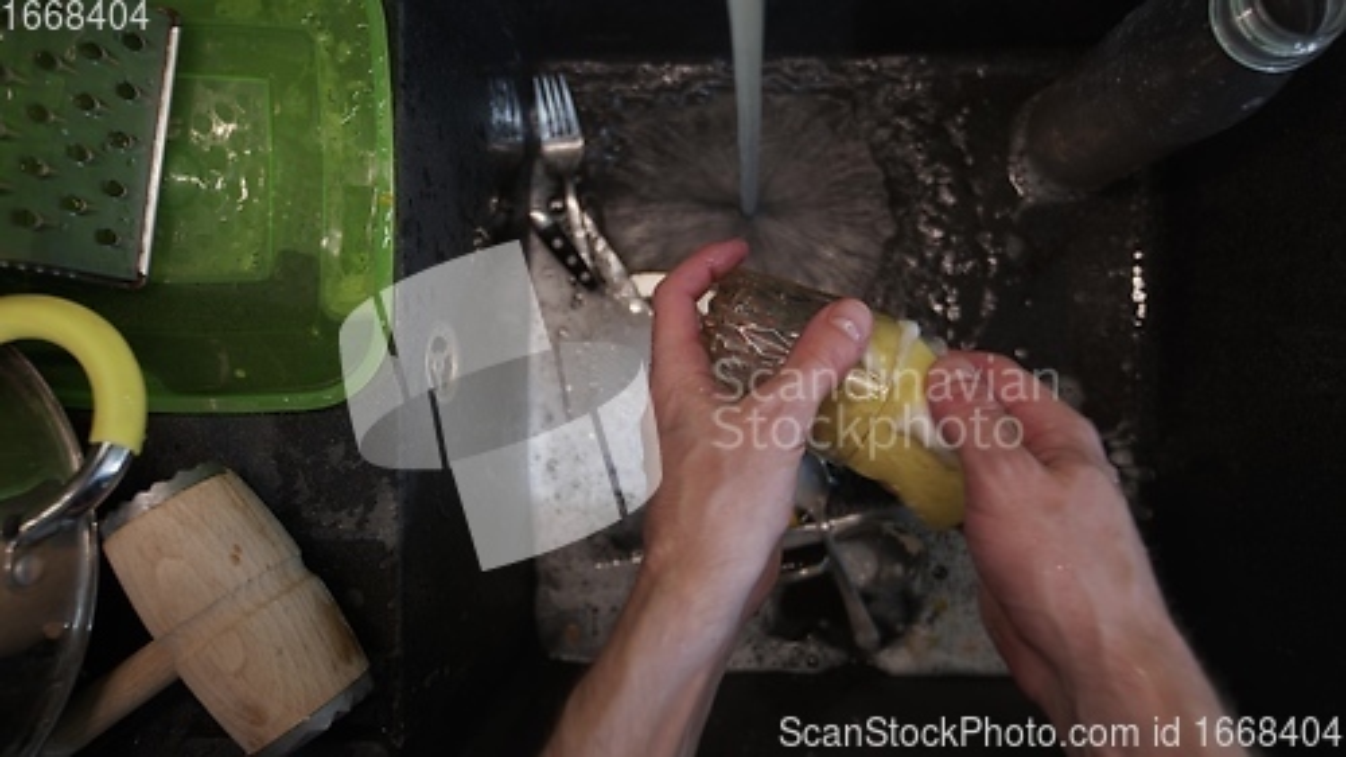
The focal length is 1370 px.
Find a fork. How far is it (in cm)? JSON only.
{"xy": [563, 149], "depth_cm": 84.4}
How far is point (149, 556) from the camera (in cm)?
59.3
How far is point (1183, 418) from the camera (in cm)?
80.1
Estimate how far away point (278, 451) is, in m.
0.67
